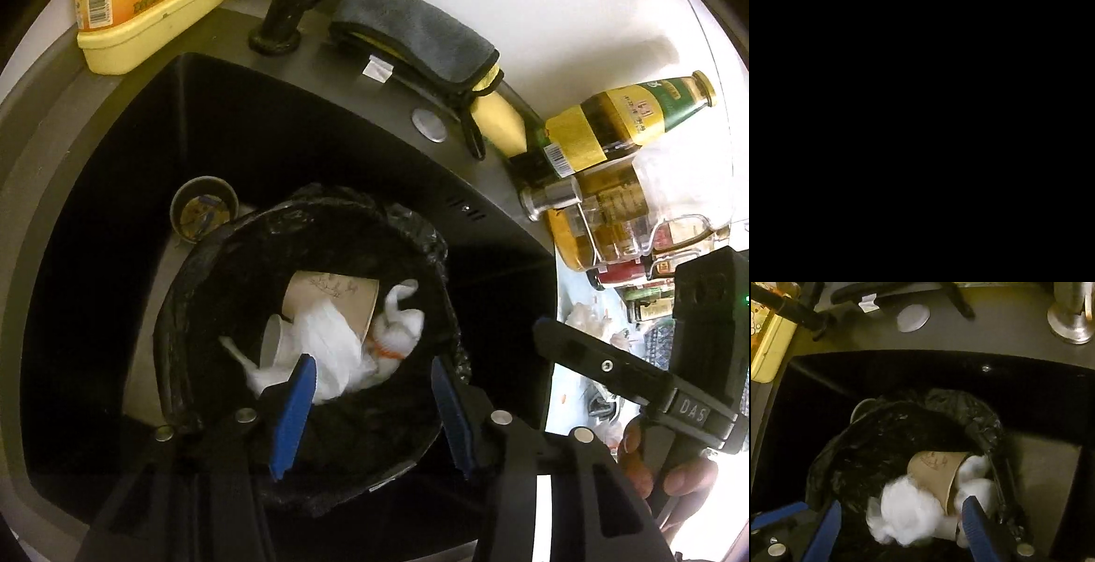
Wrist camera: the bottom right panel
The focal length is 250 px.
From the lens, pixel (x=983, y=481) is about 23.4 cm away.
In this photo, of pixel (x=1008, y=481) and the bin at (x=838, y=448), the more distant one is the bin at (x=838, y=448).
Between the bin at (x=838, y=448) and the steel soap dispenser at (x=1074, y=297), the distance is 29.5 cm.
Along the camera's viewing axis, the steel soap dispenser at (x=1074, y=297) is 11.4 cm out.
The depth of the white wad at (x=906, y=516) is 25.6 cm.
